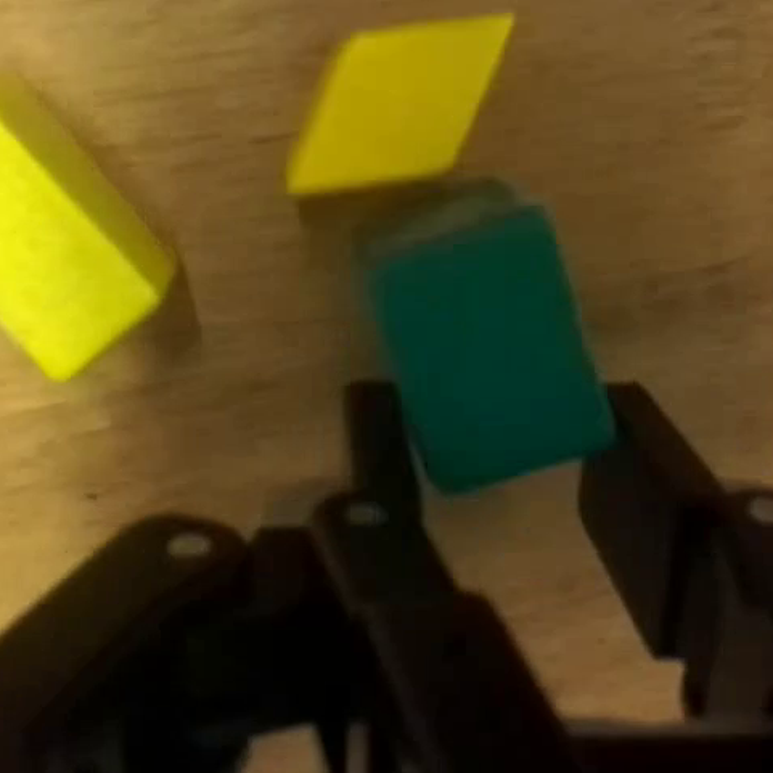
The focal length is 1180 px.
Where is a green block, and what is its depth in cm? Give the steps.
Pixel: (473, 306)
Opposite edges: (441, 205), (525, 471)
Size in the image = sqrt((525 - 441)^2 + (471 - 205)^2) = 279 px
Physical size ≈ 3.6 cm
Distance from the camera = focal length * physical size / size in the image = 1180 * 3.6 / 279 = 15.2 cm
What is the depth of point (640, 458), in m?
0.149
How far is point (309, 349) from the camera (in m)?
0.179
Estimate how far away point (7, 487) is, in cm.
18.5
